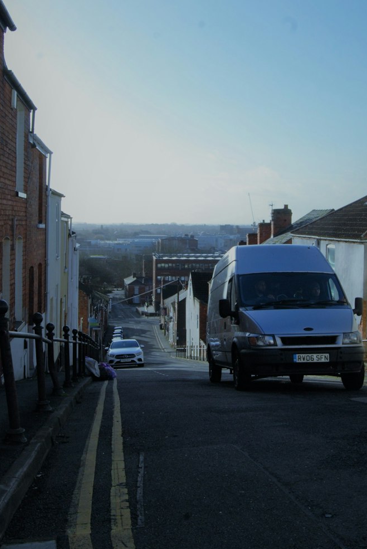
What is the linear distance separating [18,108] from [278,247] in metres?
7.40

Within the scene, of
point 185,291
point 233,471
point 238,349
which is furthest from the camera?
point 185,291

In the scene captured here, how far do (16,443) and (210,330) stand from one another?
10288 millimetres

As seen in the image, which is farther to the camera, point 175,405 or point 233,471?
point 175,405

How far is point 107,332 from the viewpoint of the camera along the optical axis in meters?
79.2

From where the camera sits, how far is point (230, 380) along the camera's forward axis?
17.1 metres

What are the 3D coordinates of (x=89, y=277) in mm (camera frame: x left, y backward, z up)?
(8735, -66292, -238)

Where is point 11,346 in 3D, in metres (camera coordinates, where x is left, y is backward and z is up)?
(3.58, -15.03, -1.49)

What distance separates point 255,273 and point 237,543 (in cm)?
868

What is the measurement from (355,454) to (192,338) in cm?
4738

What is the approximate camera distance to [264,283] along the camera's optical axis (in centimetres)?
1272

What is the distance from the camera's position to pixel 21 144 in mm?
17207

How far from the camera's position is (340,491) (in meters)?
5.28

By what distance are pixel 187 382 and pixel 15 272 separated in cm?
471

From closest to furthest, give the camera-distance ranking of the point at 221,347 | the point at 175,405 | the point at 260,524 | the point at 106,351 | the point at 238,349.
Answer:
the point at 260,524, the point at 175,405, the point at 238,349, the point at 221,347, the point at 106,351

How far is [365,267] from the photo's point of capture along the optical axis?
1064 inches

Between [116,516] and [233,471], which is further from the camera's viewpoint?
[233,471]

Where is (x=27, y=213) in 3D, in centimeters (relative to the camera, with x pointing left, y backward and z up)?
(398, -1813, 155)

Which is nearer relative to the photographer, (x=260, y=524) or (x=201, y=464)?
(x=260, y=524)

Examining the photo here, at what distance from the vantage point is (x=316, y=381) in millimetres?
15623

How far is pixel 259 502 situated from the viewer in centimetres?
509

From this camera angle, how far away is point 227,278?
45.6 feet

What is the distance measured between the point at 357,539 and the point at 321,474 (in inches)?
53.8
